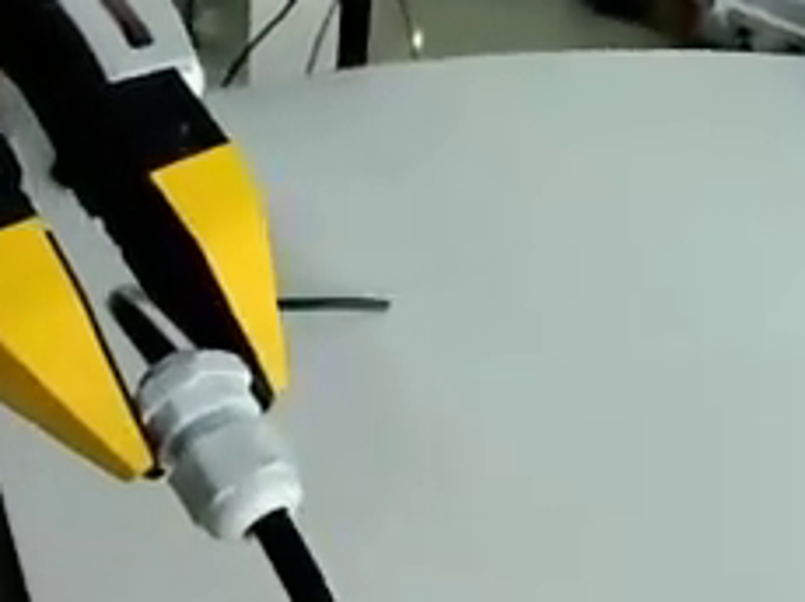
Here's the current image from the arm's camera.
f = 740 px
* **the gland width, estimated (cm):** 1.8
